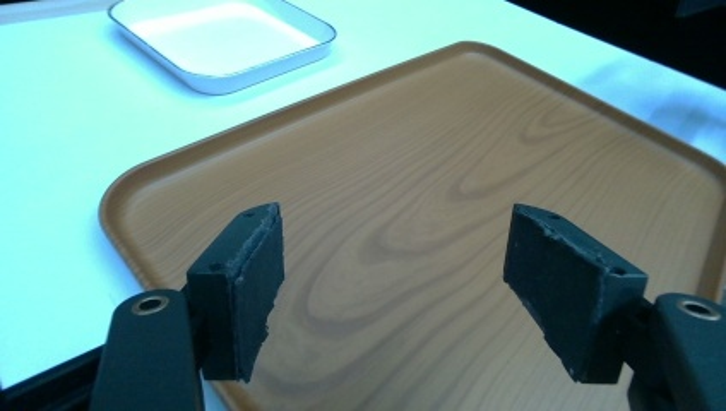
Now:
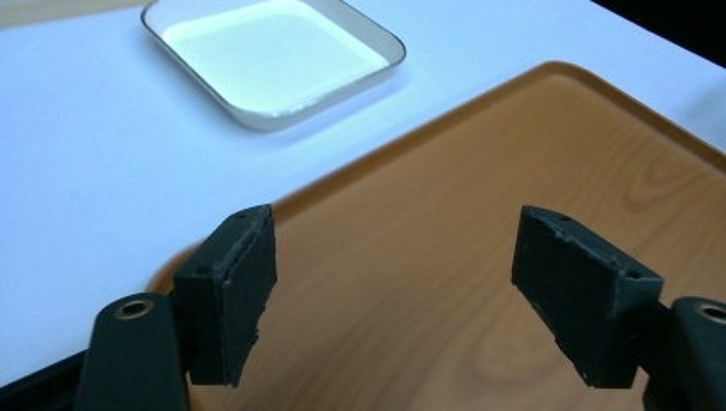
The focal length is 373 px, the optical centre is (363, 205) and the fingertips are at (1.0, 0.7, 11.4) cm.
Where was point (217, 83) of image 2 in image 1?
[172, 56]
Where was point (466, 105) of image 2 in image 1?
[388, 70]
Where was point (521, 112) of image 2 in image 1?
[437, 78]
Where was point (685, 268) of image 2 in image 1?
[564, 181]
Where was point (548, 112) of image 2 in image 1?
[461, 78]
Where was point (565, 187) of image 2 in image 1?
[470, 128]
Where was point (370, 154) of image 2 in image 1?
[300, 102]
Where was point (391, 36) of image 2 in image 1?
[324, 24]
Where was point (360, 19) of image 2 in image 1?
[300, 14]
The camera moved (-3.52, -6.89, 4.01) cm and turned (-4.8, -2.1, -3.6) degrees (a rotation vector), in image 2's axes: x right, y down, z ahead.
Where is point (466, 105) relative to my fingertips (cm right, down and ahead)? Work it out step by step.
Same point in image 1: (388, 70)
Lens distortion: small
Corrected for the turn = (388, 70) rotated by (4.8, 2.1, 3.6) degrees = (413, 35)
Shift in y = 35 - 105 = -70 px
Pixels from centre = 35 - 205 = -170 px
Depth = (focal length * move down - pixels from centre * move ahead) / shift = (373 * (-6.89) - (-170) * 4.01) / (-70) = (-2569.97 - (-681.7)) / (-70) = -1888.27 / (-70) = 27.0 cm
Right of the camera = (x - centre x) * depth / focal length = (466 - 363) * 27.0 / 373 = 7.5 cm
Down from the camera = (y - centre y) * depth / focal length = (105 - 205) * 27.0 / 373 = -7.2 cm
From the fingertips = (right, down, depth) - fingertips = (7.5, -7.2, 27.0) - (1.0, 0.7, 11.4) = (6.5, -7.9, 15.6) cm
Between the fingers? no
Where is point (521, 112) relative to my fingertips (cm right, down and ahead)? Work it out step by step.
Same point in image 1: (437, 78)
Lens distortion: small
Corrected for the turn = (437, 78) rotated by (4.8, 2.1, 3.6) degrees = (463, 46)
Shift in y = 46 - 112 = -66 px
Pixels from centre = 46 - 205 = -159 px
Depth = (focal length * move down - pixels from centre * move ahead) / shift = (373 * (-6.89) - (-159) * 4.01) / (-66) = (-2569.97 - (-637.59)) / (-66) = -1932.38 / (-66) = 29.3 cm
Right of the camera ≈ 12.5 cm
Down from the camera ≈ -7.4 cm
From the fingertips = (right, down, depth) - fingertips = (12.5, -7.4, 29.3) - (1.0, 0.7, 11.4) = (11.5, -8.1, 17.9) cm
Between the fingers? no
